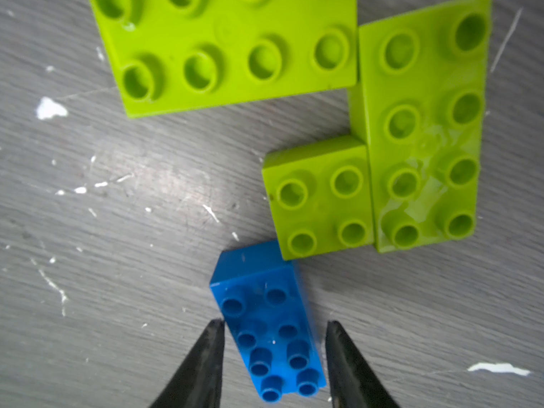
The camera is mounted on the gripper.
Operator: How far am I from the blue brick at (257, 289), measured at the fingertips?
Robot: 0.026 meters
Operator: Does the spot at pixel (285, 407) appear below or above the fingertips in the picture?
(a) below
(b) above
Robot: (a)
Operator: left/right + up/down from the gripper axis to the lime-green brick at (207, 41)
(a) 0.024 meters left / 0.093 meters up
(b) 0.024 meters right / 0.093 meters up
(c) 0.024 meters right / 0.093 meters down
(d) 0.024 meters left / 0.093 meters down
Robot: (a)
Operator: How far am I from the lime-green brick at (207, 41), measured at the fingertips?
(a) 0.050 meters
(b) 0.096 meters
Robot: (b)
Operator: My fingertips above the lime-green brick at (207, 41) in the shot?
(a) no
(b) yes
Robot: (a)
